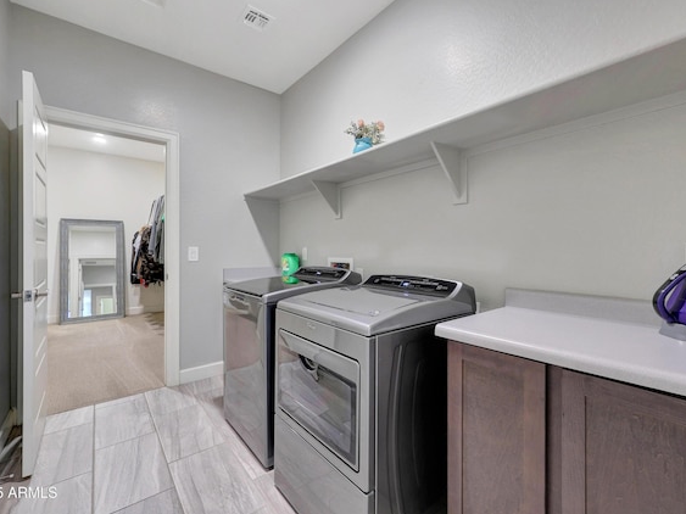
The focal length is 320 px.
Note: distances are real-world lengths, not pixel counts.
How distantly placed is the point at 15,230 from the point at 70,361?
5.70ft

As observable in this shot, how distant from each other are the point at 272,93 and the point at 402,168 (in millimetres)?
1972

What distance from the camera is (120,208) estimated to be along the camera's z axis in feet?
17.2

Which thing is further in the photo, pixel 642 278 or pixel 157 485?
pixel 157 485

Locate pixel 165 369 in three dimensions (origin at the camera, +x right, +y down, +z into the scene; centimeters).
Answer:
(-147, 94, 272)

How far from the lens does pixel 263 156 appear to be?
313 centimetres

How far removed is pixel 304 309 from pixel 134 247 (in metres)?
4.60

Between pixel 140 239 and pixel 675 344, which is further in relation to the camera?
pixel 140 239

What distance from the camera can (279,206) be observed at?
321cm

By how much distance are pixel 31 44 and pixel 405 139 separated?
8.44ft

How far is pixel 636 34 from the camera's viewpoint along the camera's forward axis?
1058 mm

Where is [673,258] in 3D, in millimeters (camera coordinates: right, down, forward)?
(1098, 6, 992)

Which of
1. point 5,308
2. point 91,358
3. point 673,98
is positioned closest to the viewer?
point 673,98

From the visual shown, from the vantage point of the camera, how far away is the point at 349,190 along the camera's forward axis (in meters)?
2.33

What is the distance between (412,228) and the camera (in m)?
1.86

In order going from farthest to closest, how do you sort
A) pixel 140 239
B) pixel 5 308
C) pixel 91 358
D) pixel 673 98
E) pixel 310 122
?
pixel 140 239 > pixel 91 358 > pixel 310 122 > pixel 5 308 > pixel 673 98

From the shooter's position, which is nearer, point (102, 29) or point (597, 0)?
point (597, 0)

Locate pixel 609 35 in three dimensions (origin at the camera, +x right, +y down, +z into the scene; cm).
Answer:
(99, -82, 112)

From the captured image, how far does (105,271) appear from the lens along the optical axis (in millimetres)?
5218

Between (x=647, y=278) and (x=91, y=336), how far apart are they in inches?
205

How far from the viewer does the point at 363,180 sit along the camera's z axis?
2.19 m

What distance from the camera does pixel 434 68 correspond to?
1.74 meters

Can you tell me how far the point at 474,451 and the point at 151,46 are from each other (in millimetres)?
3319
